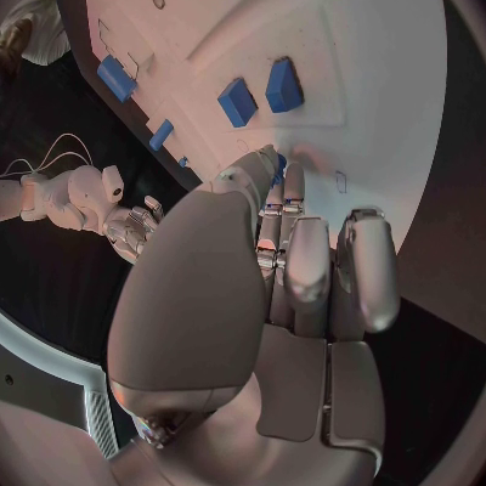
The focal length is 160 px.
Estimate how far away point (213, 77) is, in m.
0.106
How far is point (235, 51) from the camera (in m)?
0.079
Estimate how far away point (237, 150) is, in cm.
18.1
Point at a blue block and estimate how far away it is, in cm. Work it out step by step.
Location: (236, 100)
Edges: (228, 87), (248, 120)
Size in the image = sqrt((248 - 228)^2 + (120 - 87)^2) = 39 px
Physical size ≈ 2.2 cm
Depth = focal length * physical size / size in the image = 160 * 2.2 / 39 = 9.0 cm
